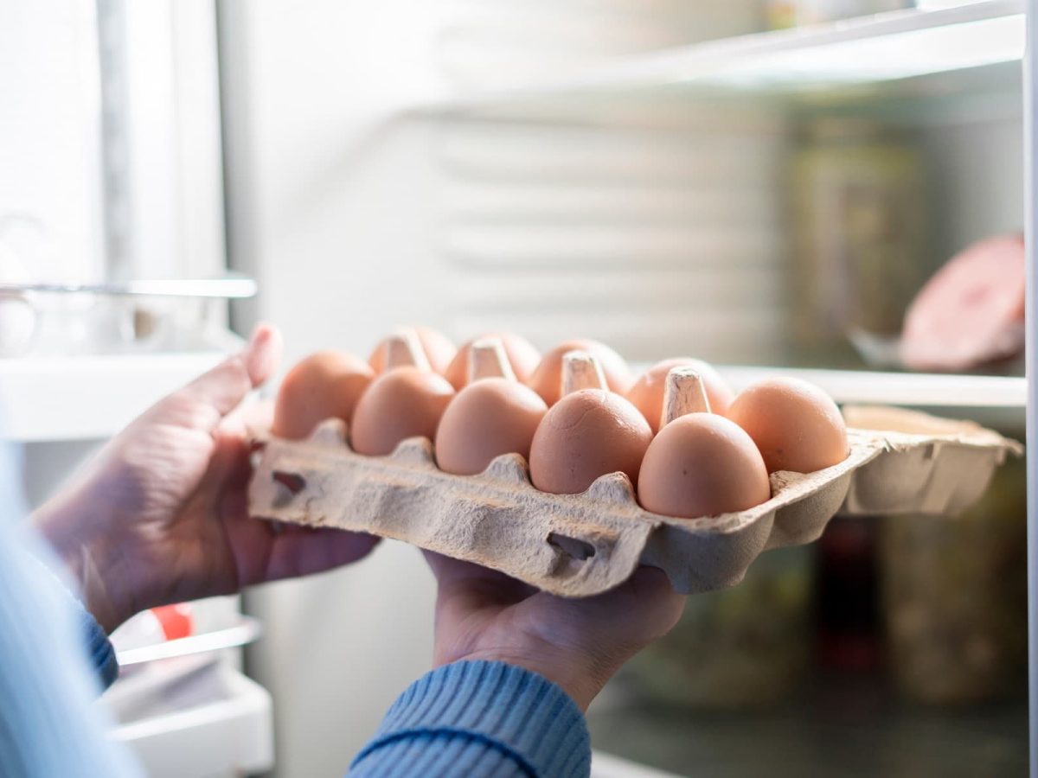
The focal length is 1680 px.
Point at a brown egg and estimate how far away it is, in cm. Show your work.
Pixel: (701, 468)
Edges: (638, 476), (766, 468)
Span in pixels = sqrt((766 - 638)**2 + (476 - 468)**2) = 128 px
Actual span ~ 4.5 cm
Distance = focal length * actual span / span in pixels = 1680 * 4.5 / 128 = 59.1 cm
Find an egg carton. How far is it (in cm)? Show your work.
Pixel: (612, 506)
Edges: (254, 512), (1017, 455)
Span in pixels = sqrt((1017 - 254)**2 + (512 - 455)**2) = 765 px
Actual span ~ 29.5 cm
Distance = focal length * actual span / span in pixels = 1680 * 29.5 / 765 = 64.8 cm
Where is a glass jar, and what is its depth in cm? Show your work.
Pixel: (958, 596)
Edges: (939, 702), (1008, 462)
Span in pixels = sqrt((1008 - 939)**2 + (702 - 462)**2) = 250 px
Actual span ~ 14.5 cm
Distance = focal length * actual span / span in pixels = 1680 * 14.5 / 250 = 97.4 cm
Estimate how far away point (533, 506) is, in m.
0.629
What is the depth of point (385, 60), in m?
0.961
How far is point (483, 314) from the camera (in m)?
1.010
